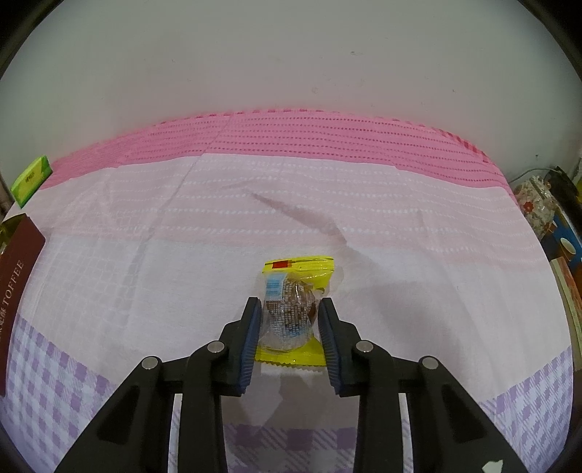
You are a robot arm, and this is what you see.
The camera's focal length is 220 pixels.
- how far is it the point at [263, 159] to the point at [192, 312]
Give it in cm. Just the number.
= 17.3
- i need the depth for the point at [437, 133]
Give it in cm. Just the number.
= 28.5
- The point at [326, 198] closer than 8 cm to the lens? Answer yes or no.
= no
